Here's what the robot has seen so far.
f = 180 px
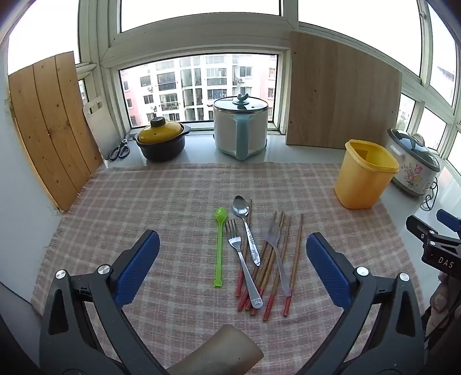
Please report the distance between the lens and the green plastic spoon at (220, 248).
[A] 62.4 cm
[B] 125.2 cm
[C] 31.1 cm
C
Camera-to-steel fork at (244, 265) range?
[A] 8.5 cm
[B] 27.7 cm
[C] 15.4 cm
B
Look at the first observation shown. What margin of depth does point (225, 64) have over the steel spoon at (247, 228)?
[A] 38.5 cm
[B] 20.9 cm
B
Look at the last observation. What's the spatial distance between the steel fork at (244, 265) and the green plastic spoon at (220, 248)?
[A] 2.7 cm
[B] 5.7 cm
B
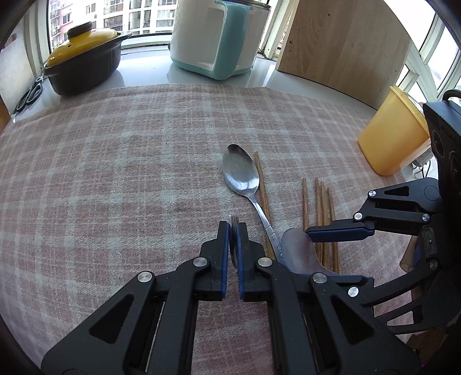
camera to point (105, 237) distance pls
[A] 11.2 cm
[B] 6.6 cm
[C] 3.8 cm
A
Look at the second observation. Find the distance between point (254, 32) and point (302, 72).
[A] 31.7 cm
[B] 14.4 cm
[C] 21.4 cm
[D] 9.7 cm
C
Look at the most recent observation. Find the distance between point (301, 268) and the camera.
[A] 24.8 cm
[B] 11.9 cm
B
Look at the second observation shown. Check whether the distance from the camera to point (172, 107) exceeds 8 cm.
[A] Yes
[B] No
A
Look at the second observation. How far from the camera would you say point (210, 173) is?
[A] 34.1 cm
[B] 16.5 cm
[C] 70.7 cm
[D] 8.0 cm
B
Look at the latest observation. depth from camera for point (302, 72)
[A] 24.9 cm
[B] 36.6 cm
B
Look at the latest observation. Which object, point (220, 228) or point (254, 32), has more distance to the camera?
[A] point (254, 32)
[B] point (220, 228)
A
